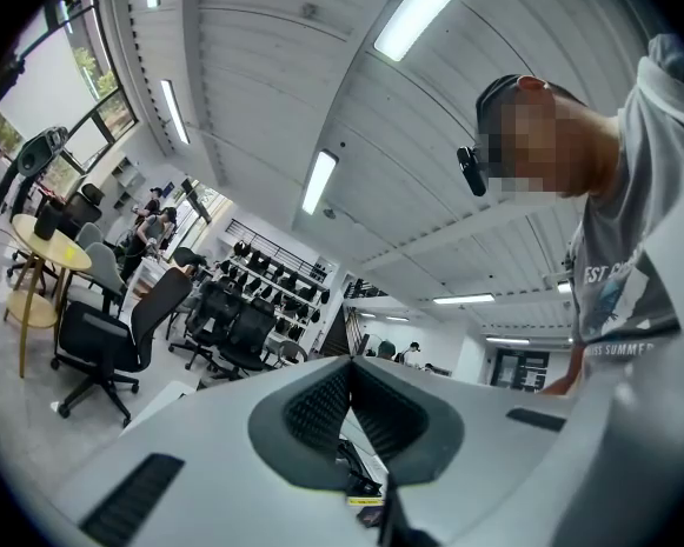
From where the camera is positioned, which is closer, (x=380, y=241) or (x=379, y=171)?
(x=379, y=171)

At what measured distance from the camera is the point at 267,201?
342.6cm

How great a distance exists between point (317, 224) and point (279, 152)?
1616 mm

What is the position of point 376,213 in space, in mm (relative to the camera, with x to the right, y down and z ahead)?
(505, -895, 2534)

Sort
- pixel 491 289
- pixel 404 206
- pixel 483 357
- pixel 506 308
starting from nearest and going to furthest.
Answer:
pixel 404 206
pixel 491 289
pixel 506 308
pixel 483 357

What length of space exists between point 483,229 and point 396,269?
7.353 feet

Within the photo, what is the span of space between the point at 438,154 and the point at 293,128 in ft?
5.303

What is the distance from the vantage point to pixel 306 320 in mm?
3244

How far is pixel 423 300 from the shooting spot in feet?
15.108

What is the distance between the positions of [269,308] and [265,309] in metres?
0.051

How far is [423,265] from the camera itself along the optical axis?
3155 millimetres

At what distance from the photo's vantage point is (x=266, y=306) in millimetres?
2364

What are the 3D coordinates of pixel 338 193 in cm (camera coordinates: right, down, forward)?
(-5.6, -117.9, 248.0)

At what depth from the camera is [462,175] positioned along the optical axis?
1421mm

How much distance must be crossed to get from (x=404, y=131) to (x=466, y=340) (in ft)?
16.619

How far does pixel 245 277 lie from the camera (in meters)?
2.866

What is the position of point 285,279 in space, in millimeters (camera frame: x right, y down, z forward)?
(-1029, 108, 3164)

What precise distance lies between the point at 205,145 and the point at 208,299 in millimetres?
2614

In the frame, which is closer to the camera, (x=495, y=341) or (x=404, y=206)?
(x=404, y=206)

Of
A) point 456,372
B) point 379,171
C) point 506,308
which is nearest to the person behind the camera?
point 379,171

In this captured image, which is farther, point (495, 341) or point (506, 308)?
point (495, 341)

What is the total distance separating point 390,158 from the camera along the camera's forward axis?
5.364 feet

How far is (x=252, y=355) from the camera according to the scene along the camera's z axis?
1981 millimetres
